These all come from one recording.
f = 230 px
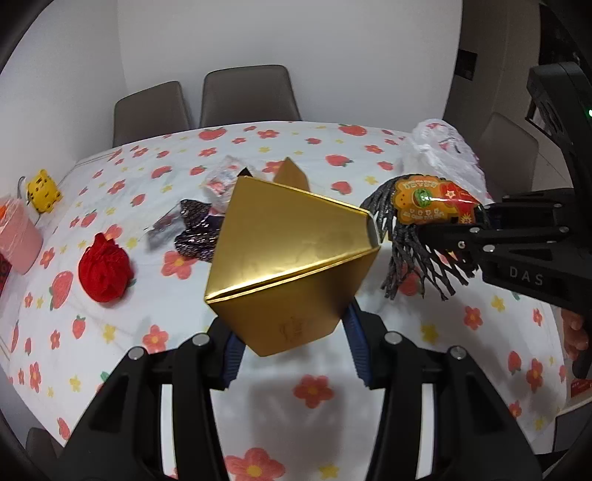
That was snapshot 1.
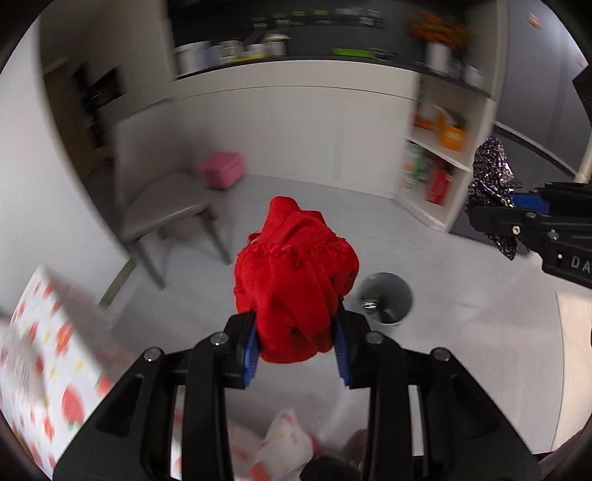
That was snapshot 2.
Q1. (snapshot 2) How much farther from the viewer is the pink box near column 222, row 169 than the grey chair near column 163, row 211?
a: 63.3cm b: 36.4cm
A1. a

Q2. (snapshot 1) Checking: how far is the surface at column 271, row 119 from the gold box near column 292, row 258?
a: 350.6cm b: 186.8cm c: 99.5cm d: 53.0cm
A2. c

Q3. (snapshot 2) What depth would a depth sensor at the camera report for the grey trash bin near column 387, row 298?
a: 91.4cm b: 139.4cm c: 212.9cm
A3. a

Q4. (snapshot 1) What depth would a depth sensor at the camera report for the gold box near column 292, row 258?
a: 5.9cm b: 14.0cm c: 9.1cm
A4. a

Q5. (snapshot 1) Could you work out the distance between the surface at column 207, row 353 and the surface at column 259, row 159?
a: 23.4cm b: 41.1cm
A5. b

